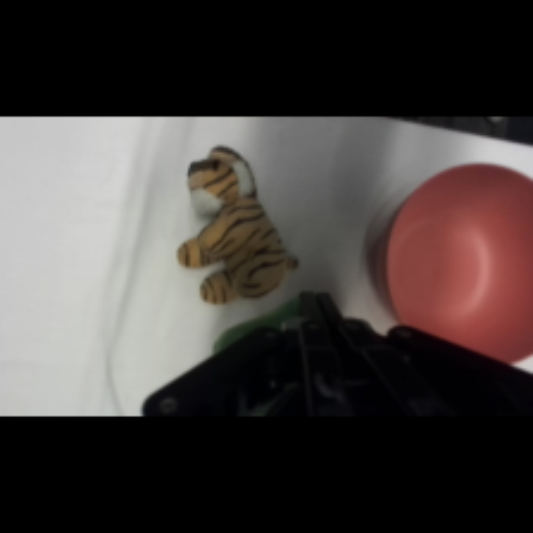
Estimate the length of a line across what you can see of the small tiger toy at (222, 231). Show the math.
Actual size ~ 12.7 cm
Endpoints: (190, 167), (256, 299)
Apparent size = sqrt((256 - 190)**2 + (299 - 167)**2) = 148 px
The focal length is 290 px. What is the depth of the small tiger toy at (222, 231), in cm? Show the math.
Distance = focal length * actual size / apparent size = 290 * 12.7 / 148 = 24.9 cm
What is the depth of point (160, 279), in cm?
29.0
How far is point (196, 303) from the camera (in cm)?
29.2
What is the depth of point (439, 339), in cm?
11.4
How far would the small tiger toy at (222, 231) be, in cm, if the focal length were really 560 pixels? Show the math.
Distance = focal length * actual size / apparent size = 560 * 12.7 / 148 = 48.1 cm
